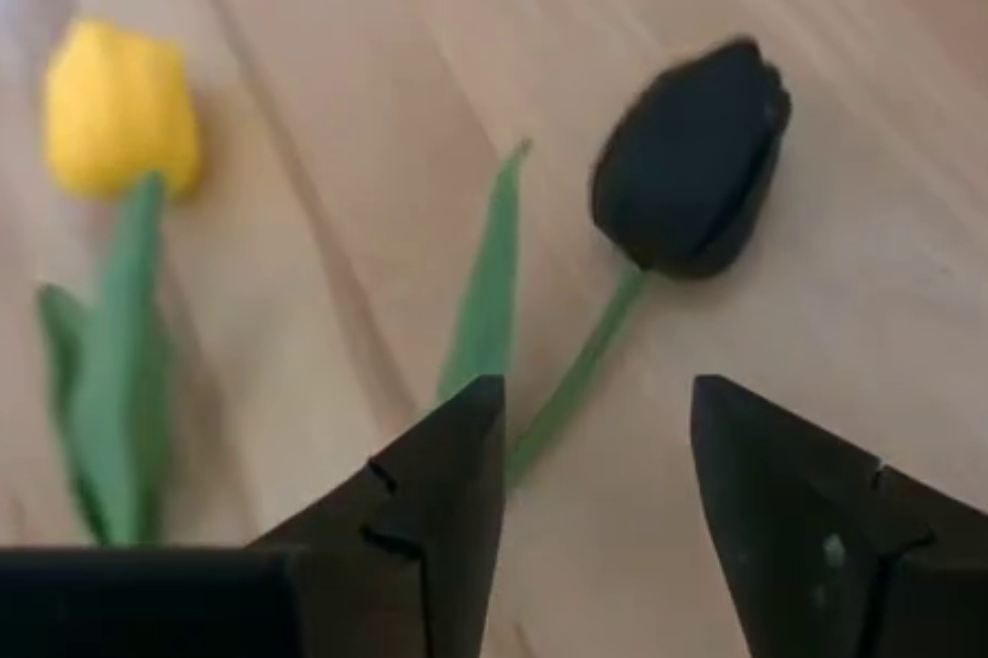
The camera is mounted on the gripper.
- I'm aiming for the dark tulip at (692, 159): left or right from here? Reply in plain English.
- Right, as far as I can tell.
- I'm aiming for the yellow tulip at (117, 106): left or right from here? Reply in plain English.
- Left, as far as I can tell.
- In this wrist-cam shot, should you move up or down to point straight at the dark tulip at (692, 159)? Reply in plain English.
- Up from the camera's view.
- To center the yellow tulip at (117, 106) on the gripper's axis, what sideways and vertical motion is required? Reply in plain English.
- Shift 11.3 cm to the left and 3.5 cm up.
